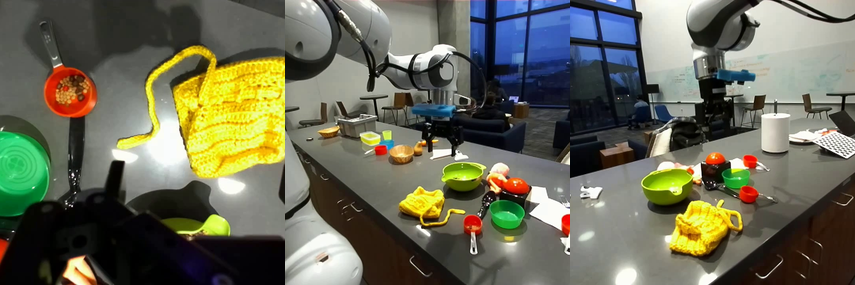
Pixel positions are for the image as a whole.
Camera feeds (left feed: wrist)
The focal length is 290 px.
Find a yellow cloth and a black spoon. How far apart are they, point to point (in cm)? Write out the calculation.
Yellow cloth: pixel (242, 119), depth ≈ 37.6 cm
Black spoon: pixel (76, 154), depth ≈ 43.0 cm
Difference across the image ≈ 23.4 cm
Depth difference = 43.0 - 37.6 = 5.4 cm
Straight-line distance = √(difference across the image² + depth difference²) = √(23.4² + 5.4²) = 24.0 cm
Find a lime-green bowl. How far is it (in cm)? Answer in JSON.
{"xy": [217, 226], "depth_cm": 43.5}
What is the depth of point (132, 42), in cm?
39.5
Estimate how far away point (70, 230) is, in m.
0.110
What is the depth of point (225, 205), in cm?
46.2
